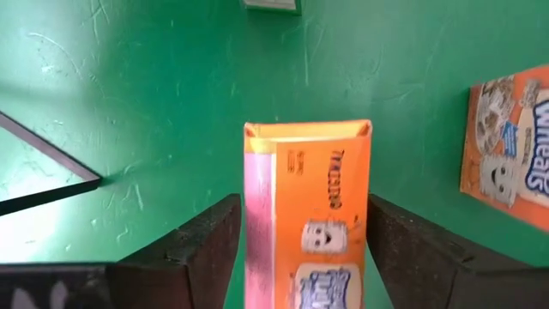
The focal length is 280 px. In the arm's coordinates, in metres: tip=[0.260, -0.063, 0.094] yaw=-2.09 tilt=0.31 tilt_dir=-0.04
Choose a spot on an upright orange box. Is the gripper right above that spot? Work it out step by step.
Upright orange box: pixel (313, 215)
Going straight down, the gripper lands at: (302, 205)
Gap right in the image ≈ 0.004 m
Gap up in the image ≈ 0.002 m
Image right, in the arm's axes = (cos(yaw), sin(yaw)) = (cos(-2.09), sin(-2.09)) = (-0.496, -0.868)
Image up, in the arm's axes = (-sin(yaw), cos(yaw)) = (0.868, -0.496)
Move = gap right × image right + gap up × image up = 0.004 × (-0.496, -0.868) + 0.002 × (0.868, -0.496) = (0.000, -0.004) m
Goal = tip + move = (0.260, -0.063) + (0.000, -0.004) = (0.260, -0.067) m
Distance to move = √(0.000² + (-0.004)²) = 0.004 m
Lined up (within 0.02 m)? 0.004 < 0.02, so yes
